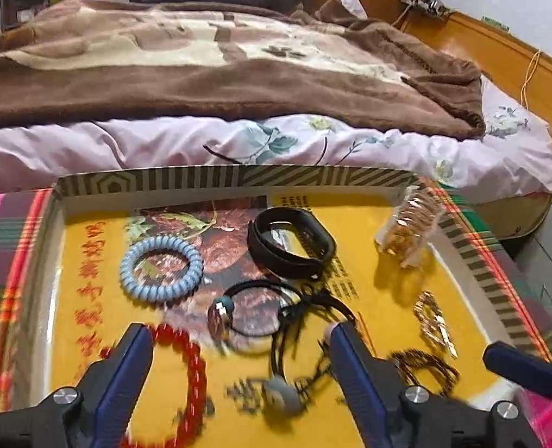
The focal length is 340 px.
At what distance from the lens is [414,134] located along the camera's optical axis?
0.654 m

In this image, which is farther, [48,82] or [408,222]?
[48,82]

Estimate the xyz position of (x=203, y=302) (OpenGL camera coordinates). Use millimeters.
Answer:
(-45, -49, -199)

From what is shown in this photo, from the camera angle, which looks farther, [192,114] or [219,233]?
[192,114]

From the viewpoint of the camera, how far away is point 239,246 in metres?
0.240

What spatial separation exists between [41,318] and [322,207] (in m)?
0.239

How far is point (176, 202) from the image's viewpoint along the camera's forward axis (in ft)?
0.859

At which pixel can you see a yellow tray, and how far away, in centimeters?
(459, 290), 26.1 centimeters

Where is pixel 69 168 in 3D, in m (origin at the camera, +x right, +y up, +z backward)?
(-0.280, 0.081, -0.390)

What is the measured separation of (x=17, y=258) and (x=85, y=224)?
6.1 centimetres

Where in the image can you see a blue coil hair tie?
(161, 265)

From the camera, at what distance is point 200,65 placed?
664 mm

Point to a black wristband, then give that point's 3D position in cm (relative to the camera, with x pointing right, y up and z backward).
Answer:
(291,235), at (1.2, -0.9, -26.1)

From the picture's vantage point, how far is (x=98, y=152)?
0.407 m

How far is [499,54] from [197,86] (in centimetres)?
150.2

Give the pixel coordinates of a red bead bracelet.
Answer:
[182,398]

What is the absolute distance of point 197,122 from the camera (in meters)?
0.466

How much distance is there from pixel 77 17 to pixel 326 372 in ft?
3.498

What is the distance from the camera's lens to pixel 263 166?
0.269 meters

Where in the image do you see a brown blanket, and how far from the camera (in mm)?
(193, 78), 594 mm

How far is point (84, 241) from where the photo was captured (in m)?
0.215

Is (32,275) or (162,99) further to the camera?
(162,99)
